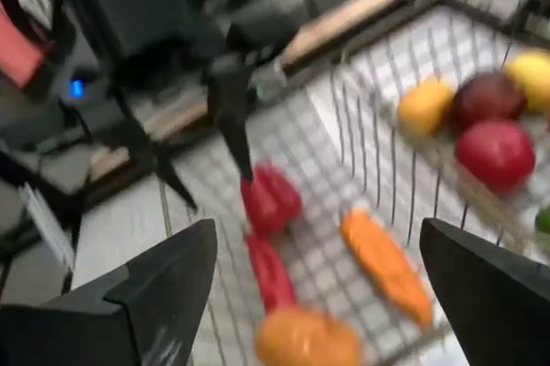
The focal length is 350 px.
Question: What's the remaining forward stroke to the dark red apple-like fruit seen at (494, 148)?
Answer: 207 mm

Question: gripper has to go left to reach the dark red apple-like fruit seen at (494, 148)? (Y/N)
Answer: N

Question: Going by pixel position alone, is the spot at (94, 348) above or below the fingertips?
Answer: below

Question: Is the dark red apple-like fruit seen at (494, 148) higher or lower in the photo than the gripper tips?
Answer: higher

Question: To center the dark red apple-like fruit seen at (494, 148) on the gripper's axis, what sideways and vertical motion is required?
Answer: 180 mm to the right, 30 mm down

